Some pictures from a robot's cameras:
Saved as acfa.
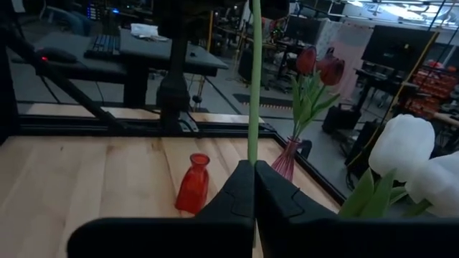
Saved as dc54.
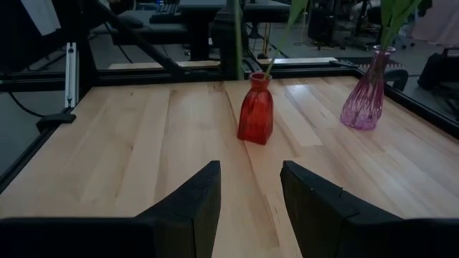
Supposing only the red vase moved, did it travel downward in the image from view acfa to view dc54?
No.
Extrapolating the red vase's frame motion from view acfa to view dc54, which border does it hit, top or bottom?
Top.
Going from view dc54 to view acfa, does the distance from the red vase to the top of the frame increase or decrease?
Increase.
